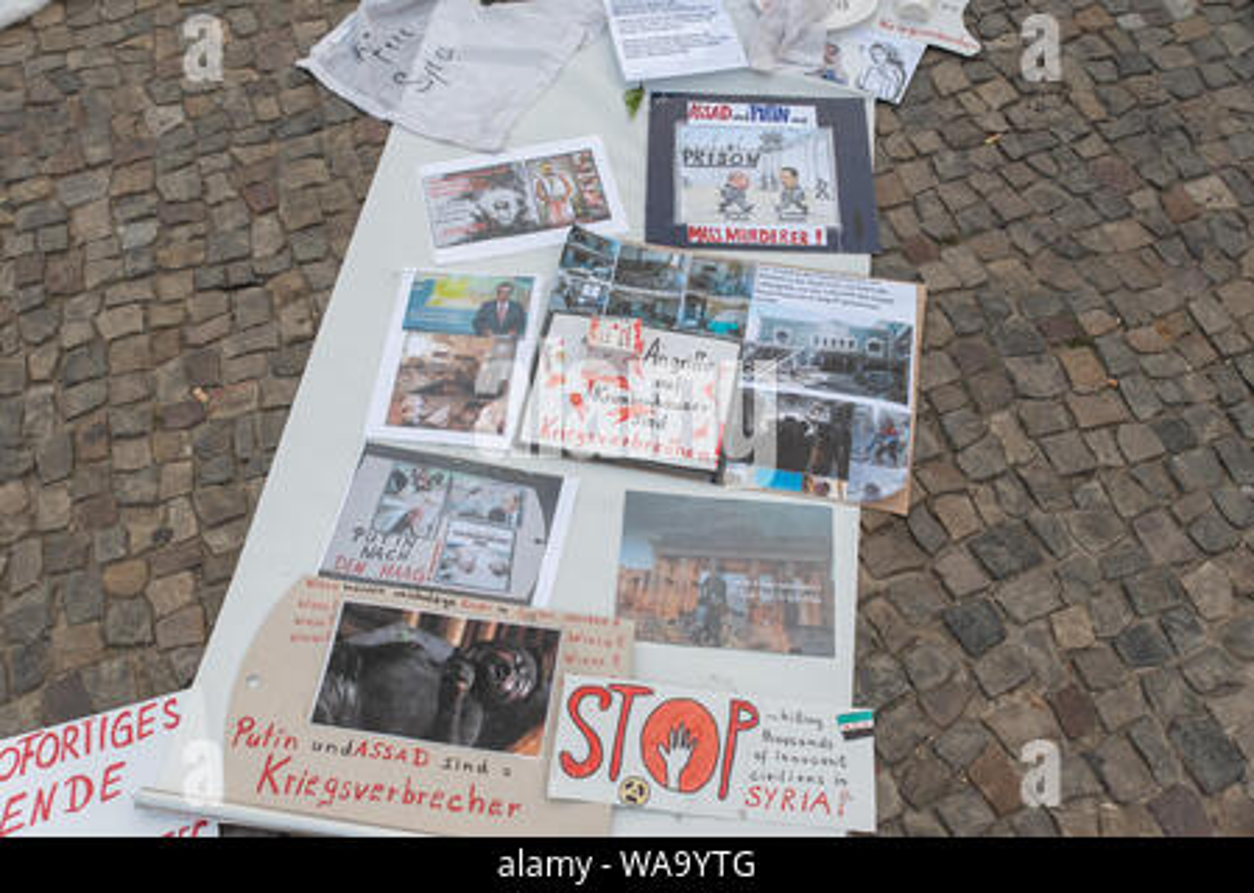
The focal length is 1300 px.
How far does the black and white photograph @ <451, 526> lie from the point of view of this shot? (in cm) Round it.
165 cm or so.
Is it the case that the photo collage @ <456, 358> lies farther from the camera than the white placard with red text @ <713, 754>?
yes
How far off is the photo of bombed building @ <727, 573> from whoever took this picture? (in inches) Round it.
Roughly 64 in from the viewpoint.
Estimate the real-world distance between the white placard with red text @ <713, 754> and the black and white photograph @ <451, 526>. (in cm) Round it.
My estimate is 44 cm.
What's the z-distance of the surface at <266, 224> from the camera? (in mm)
Estimated at 1930 mm.
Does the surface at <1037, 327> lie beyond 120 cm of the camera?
yes
